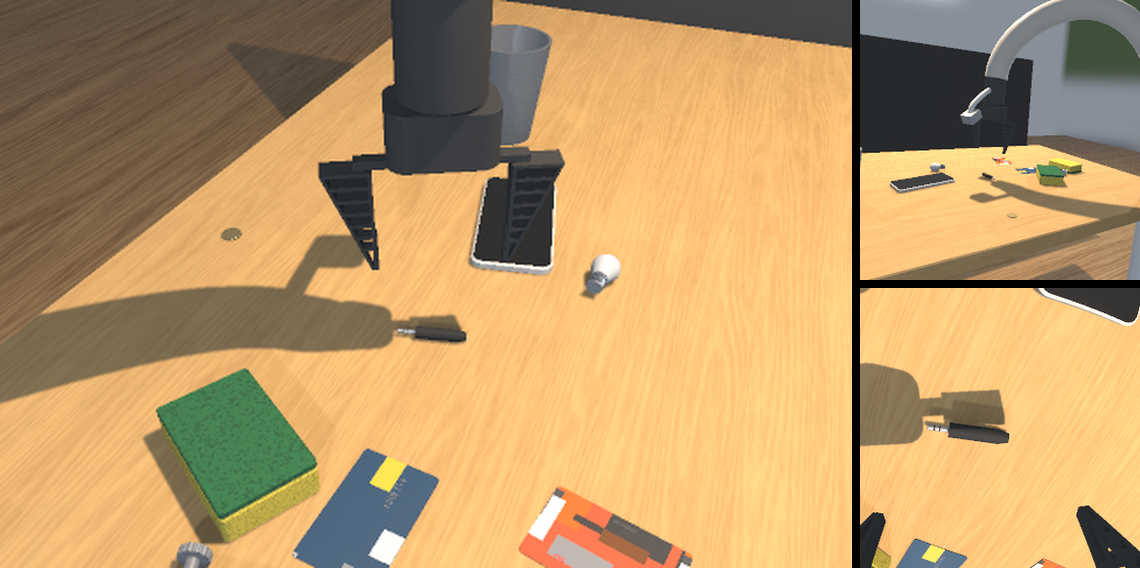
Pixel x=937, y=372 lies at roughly six inches from the camera.
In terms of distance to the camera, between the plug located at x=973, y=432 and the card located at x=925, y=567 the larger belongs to the card.
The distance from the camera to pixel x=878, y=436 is seven inches.
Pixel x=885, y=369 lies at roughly six inches from the camera.
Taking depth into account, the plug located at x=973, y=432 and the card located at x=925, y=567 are six inches apart.
